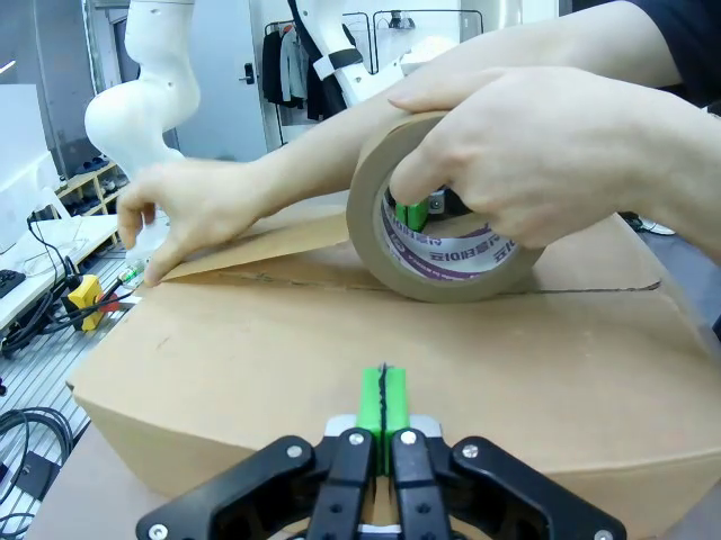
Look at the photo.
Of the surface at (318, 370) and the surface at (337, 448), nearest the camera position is the surface at (337, 448).
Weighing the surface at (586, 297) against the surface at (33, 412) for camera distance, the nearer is the surface at (586, 297).
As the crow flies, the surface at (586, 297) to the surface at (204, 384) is 8.7 in.
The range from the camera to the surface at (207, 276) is 10.8 in.
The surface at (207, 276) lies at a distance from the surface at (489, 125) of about 8.4 in.
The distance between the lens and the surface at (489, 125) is 6.2 in.
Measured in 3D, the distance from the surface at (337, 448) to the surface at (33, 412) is 25.1 in.
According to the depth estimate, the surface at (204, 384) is 7.1 in from the camera.
